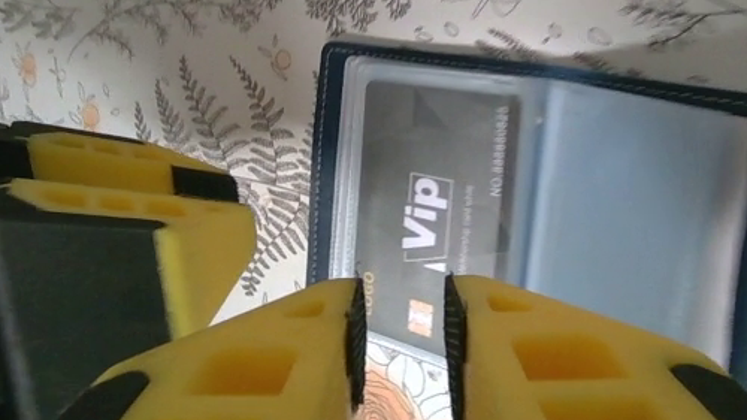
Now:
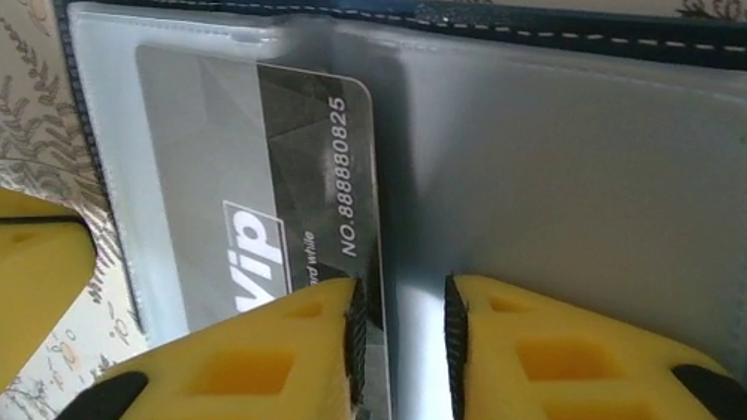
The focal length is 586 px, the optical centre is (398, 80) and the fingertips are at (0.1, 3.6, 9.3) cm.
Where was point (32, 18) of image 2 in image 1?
[273, 66]
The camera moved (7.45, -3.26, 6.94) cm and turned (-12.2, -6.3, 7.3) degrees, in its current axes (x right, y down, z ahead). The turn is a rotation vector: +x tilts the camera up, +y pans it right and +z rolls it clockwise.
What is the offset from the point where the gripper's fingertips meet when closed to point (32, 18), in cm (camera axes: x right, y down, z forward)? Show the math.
Same point in image 1: (273, 66)
Lens distortion: small
Corrected for the turn = (273, 66) rotated by (12.2, 6.3, -7.3) degrees = (328, -48)
Parallax in x = 328 - 32 = 296 px
Pixels from centre = 328 - 398 = -70 px
Depth = (focal length × move right - pixels from centre × move ahead) / parallax = (586 × 7.45 - (-70) × 6.94) / 296 = (4365.7 - (-485.8)) / 296 = 4851.5 / 296 = 16.4 cm
Right of the camera ≈ -10.4 cm
Down from the camera ≈ -1.7 cm
Offset = (right, down, depth) - fingertips = (-10.4, -1.7, 16.4) - (0.1, 3.6, 9.3) = (-10.5, -5.3, 7.1) cm
Is that point where the fingertips would close? no
